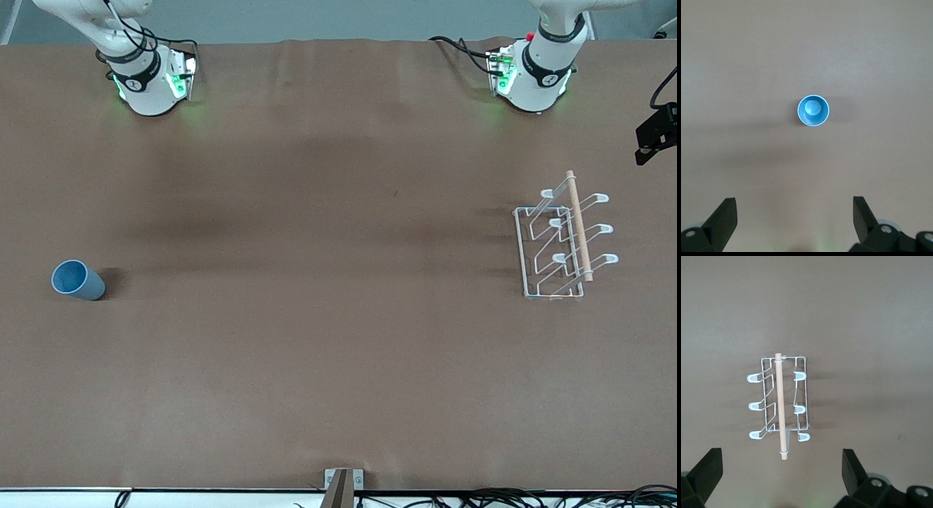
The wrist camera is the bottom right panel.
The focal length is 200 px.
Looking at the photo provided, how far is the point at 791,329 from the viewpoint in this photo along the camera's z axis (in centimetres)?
60.6

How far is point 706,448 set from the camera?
0.646 metres

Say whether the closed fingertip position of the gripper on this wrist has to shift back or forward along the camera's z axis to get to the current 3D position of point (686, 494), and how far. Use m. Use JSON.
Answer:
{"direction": "back", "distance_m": 0.072}

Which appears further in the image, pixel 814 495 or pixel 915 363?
pixel 814 495

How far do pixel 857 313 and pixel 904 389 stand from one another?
10.93 inches

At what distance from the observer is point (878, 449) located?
26.41 inches

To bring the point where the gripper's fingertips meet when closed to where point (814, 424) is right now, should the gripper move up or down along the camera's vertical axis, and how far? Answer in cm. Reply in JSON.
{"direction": "down", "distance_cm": 7.2}

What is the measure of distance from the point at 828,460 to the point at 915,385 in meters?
0.364

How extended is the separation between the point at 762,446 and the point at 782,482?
143 millimetres

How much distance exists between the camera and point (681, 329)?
1.937 ft

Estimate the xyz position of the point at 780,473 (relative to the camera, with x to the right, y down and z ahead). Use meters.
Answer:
(-0.091, 0.306, 0.669)

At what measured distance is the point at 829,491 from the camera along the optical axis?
686 millimetres

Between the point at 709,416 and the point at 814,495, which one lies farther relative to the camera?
the point at 814,495

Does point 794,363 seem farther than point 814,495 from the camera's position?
No

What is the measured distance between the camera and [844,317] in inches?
23.94

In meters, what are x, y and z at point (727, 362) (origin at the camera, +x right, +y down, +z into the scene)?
(-0.244, -0.060, 0.610)

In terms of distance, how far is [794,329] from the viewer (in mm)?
606

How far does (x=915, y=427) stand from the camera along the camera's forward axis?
0.666m

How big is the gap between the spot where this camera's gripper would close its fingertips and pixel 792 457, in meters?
0.533

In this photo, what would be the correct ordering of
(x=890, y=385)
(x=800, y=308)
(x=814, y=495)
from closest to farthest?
(x=800, y=308)
(x=890, y=385)
(x=814, y=495)

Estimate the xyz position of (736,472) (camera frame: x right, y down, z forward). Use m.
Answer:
(-0.237, 0.304, 0.662)

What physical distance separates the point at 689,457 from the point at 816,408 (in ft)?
1.493

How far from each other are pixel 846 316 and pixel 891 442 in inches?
16.71

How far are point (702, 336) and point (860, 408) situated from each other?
0.535 metres

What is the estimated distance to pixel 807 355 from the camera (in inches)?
24.35

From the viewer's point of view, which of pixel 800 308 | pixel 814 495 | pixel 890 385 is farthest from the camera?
pixel 814 495

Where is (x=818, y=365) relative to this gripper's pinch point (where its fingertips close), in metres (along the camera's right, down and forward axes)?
(0.055, -0.114, 0.462)
